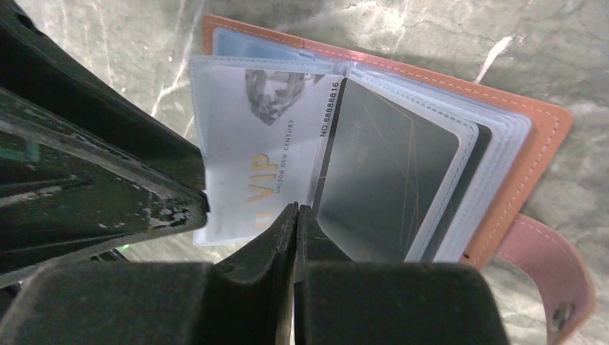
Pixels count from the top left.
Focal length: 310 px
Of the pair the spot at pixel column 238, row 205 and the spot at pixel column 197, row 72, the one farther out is the spot at pixel column 238, row 205.
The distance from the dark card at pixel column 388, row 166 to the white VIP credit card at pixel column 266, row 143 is 49mm.
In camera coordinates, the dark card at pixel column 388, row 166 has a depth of 116mm.
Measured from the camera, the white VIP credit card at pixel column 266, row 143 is 124mm away.
